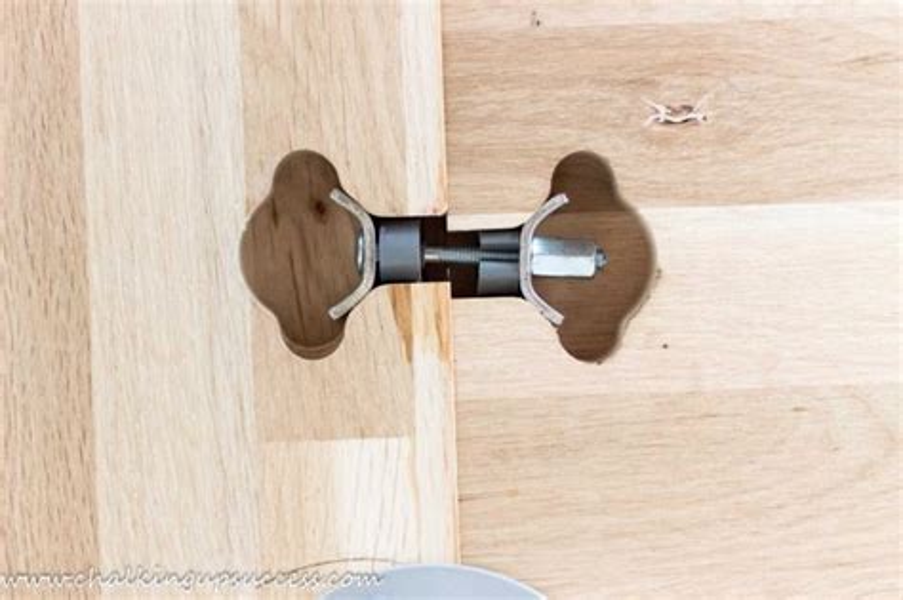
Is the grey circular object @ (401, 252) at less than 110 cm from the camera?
yes

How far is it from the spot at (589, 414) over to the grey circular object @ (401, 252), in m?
~0.071 m

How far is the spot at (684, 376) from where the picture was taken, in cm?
~53.6 cm

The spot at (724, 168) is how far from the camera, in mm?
~539 mm

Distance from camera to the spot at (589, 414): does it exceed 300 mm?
yes

